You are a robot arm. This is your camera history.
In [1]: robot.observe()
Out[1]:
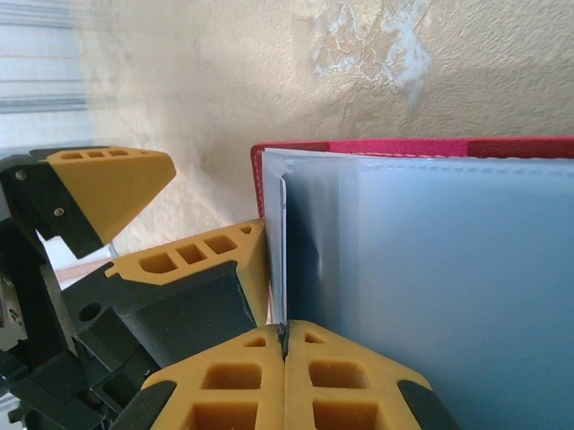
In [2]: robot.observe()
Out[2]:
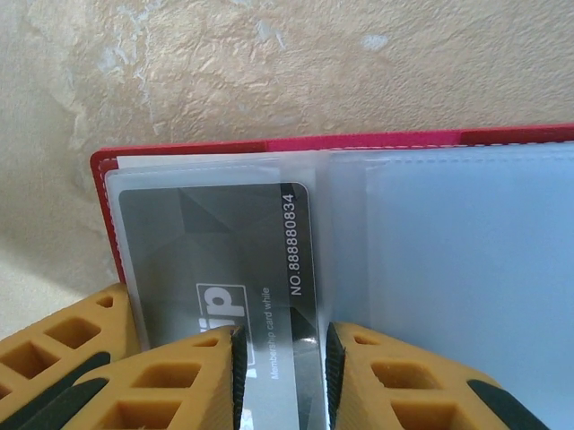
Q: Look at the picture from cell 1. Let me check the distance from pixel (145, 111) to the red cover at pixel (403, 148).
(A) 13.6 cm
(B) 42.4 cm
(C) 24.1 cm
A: (C)
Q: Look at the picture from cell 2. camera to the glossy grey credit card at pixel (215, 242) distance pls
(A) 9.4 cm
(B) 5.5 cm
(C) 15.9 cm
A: (A)
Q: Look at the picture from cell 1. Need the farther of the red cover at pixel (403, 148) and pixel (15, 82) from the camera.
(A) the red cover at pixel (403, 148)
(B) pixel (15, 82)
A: (B)
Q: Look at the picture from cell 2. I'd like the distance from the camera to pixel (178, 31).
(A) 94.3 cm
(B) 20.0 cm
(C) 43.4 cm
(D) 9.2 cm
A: (D)
